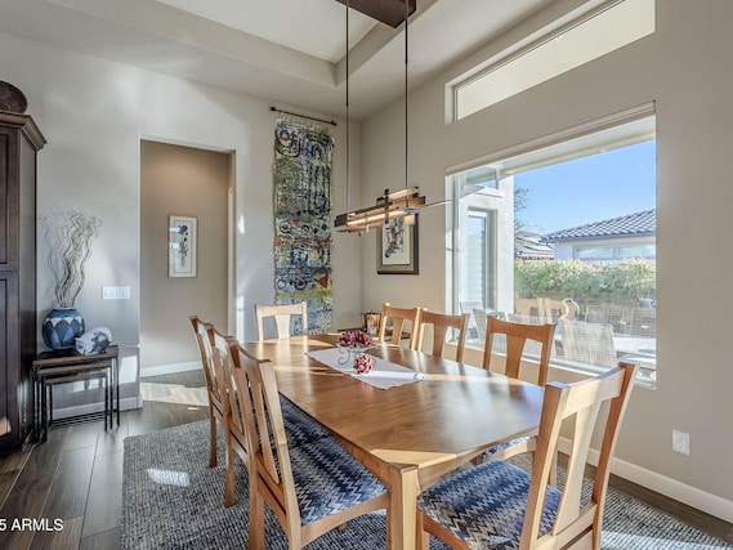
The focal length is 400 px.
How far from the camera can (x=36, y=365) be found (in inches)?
121

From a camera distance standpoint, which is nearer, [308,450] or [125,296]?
[308,450]

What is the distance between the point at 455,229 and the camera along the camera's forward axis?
385cm

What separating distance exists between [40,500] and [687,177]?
160 inches

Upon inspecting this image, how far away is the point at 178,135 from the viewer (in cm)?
403

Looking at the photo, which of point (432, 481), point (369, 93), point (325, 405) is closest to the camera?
point (432, 481)

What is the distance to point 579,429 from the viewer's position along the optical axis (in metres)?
1.07

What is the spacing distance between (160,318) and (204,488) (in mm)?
3237

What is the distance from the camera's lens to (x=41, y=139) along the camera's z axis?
3.30m

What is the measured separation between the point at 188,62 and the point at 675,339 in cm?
439

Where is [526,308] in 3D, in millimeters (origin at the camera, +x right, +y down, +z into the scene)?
(1313, 275, 3192)

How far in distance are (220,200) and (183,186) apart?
1.56ft

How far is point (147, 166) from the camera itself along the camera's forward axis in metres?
4.96

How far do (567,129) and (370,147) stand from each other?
2.71m

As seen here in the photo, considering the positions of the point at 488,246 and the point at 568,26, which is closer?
the point at 568,26

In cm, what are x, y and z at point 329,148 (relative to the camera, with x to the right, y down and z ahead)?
(-45, -156, 491)

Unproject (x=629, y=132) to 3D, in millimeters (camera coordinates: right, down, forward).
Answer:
(1714, -932, 2508)

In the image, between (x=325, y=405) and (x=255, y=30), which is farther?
(x=255, y=30)

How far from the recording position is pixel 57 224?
3.51m

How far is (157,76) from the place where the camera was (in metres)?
3.92

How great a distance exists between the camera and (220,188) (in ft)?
17.8

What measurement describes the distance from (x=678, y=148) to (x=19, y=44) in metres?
4.91

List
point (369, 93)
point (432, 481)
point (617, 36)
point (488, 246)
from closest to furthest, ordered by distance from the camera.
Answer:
1. point (432, 481)
2. point (617, 36)
3. point (488, 246)
4. point (369, 93)
